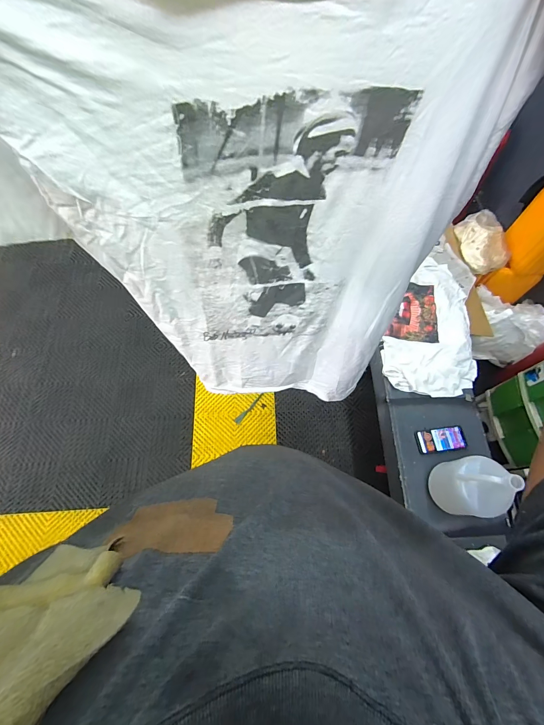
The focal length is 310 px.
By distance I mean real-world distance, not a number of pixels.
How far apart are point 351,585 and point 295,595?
0.145 ft

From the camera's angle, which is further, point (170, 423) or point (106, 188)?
point (170, 423)

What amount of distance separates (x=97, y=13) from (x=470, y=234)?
62.30 inches

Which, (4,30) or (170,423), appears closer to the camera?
(4,30)

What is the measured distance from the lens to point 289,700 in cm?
12.1

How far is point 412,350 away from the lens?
3.680 ft

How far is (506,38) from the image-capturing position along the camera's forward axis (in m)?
0.254

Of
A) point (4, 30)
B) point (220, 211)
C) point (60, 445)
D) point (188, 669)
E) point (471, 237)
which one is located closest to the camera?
point (188, 669)

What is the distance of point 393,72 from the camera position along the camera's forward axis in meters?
0.281

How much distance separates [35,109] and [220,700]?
432mm

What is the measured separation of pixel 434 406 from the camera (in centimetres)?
112.2

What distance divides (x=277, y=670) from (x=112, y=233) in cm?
42.9

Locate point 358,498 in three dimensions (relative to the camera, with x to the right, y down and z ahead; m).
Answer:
(0.095, 0.148, 0.321)

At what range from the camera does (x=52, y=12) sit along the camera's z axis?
241 mm

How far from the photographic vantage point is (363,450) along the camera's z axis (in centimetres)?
147.6

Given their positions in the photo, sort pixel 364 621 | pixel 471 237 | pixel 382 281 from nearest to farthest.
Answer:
pixel 364 621, pixel 382 281, pixel 471 237

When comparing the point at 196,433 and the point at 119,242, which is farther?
the point at 196,433

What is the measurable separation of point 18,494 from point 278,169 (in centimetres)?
179.4

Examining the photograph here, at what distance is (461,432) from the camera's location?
1.036m

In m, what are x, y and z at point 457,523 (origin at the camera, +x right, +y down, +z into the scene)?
(0.574, 0.499, 0.895)

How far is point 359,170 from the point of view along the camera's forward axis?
353 mm

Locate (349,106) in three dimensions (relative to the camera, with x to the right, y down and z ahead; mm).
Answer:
(76, -241, 301)

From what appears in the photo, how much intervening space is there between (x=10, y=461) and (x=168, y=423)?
0.733 m
